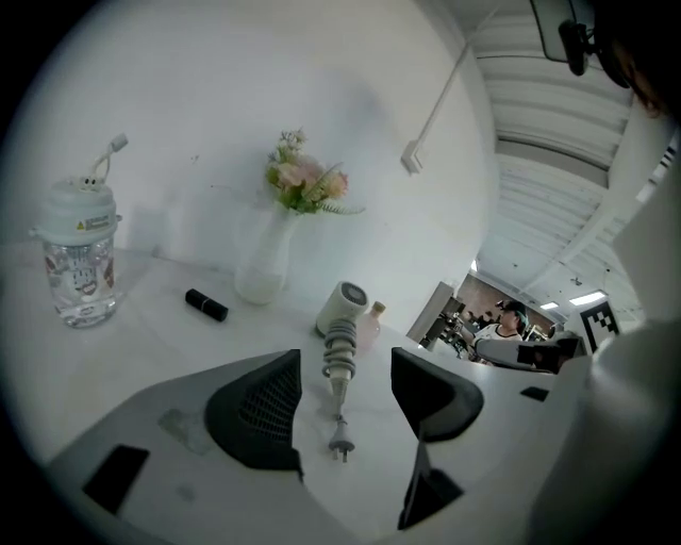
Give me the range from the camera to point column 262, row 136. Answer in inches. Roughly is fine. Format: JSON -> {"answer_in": 10}
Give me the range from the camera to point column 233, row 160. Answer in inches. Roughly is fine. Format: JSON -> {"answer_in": 10}
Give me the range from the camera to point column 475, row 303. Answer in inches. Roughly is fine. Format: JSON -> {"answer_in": 150}
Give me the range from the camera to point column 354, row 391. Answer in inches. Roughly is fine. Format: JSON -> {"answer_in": 9}
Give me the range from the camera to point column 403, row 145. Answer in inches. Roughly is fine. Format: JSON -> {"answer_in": 17}
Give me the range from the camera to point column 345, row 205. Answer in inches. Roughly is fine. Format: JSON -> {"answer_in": 17}
